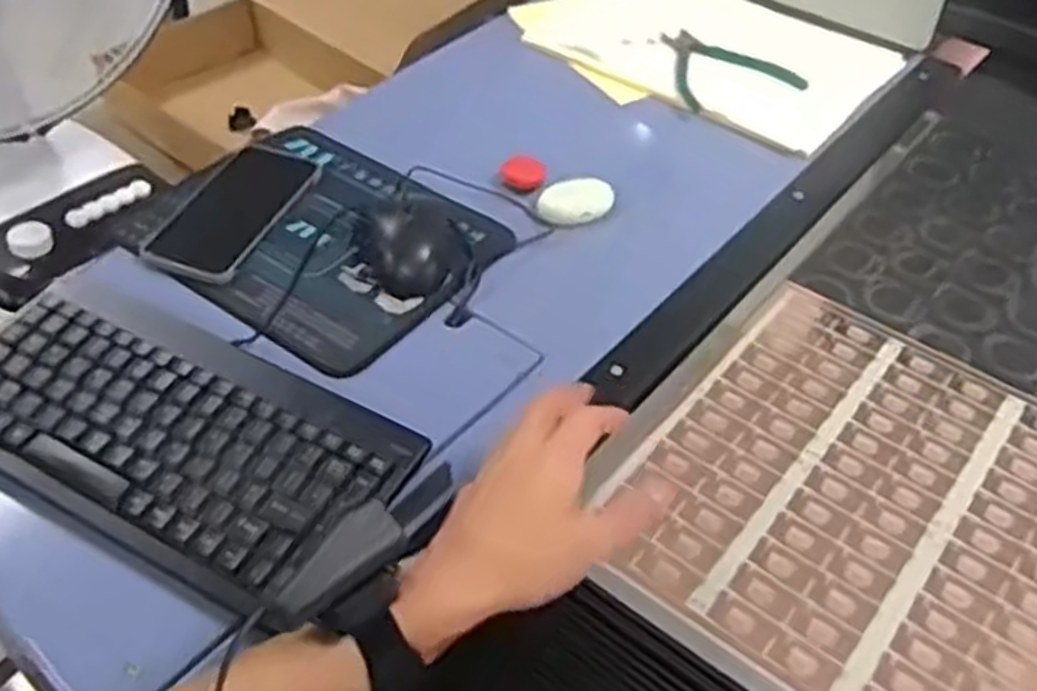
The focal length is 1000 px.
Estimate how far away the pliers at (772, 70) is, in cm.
97.6
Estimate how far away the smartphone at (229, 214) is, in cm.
78.7
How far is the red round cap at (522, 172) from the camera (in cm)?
88.4
